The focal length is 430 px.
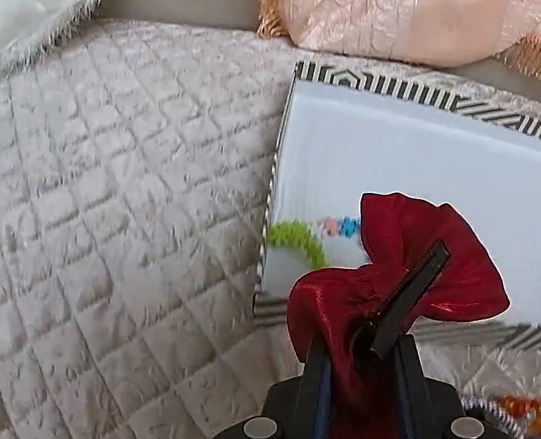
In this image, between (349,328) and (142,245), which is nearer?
(349,328)

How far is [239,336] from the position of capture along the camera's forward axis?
0.734 feet

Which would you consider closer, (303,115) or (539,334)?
(539,334)

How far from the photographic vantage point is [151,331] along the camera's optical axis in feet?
0.725

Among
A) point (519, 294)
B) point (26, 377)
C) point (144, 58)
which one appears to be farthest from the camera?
point (144, 58)

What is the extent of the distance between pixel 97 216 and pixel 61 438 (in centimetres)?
14.5

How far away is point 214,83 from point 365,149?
155 millimetres

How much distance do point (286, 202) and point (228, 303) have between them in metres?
0.083

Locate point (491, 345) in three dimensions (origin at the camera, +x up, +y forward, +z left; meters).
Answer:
(-0.076, 0.225, -0.132)

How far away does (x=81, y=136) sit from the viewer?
1.055 ft

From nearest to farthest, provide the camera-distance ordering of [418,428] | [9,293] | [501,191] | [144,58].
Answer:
[418,428] < [9,293] < [501,191] < [144,58]

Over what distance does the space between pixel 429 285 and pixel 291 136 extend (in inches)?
8.94

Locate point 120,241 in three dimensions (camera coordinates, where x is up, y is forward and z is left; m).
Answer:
(-0.013, 0.260, 0.097)

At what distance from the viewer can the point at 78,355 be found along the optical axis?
207 millimetres

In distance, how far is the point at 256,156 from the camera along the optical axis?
0.319m

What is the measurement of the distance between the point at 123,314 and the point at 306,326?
0.464ft

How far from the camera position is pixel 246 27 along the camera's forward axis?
491mm

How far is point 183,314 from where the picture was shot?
229mm

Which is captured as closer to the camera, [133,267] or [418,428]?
[418,428]

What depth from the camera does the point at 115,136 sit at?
12.79 inches

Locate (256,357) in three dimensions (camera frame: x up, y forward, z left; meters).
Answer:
(-0.072, 0.217, 0.009)

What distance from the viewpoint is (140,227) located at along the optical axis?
0.882 ft

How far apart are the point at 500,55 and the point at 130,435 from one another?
0.503 metres
